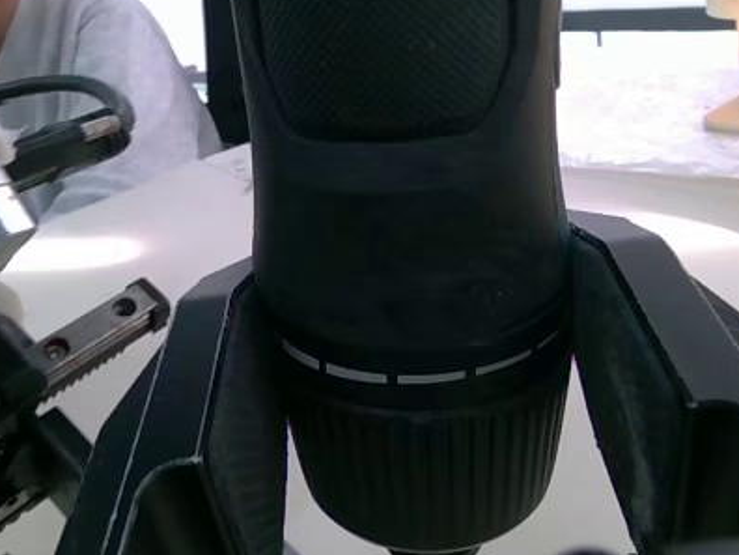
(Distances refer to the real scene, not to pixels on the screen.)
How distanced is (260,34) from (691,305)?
49 mm

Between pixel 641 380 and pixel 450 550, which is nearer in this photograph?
pixel 641 380

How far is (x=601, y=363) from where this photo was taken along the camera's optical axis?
8.0 cm

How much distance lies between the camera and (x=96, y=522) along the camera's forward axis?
0.060 meters

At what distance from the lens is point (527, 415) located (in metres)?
0.087

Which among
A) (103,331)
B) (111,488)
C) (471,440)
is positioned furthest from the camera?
(103,331)

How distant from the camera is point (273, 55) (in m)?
0.070

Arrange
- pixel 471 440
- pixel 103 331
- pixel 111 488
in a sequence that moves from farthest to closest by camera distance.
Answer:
pixel 103 331, pixel 471 440, pixel 111 488

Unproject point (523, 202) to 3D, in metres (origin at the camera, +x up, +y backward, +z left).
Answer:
(0.008, -0.075, -0.016)

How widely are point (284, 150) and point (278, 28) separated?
1.2 cm

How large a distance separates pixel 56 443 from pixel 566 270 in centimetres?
10.9

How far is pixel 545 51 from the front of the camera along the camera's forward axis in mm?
69

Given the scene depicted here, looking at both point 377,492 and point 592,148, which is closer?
point 377,492

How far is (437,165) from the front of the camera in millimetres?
70

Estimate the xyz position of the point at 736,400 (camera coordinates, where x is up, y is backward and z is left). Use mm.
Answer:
(-10, -62, -30)

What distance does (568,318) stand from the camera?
0.086 m

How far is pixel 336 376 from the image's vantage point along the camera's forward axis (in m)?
0.083

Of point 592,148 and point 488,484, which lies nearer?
point 488,484

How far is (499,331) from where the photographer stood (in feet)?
0.259

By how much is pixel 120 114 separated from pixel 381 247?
0.111 meters

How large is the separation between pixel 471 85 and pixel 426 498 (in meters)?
0.051

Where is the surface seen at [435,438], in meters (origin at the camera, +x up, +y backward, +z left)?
(-0.018, -0.085, -0.007)
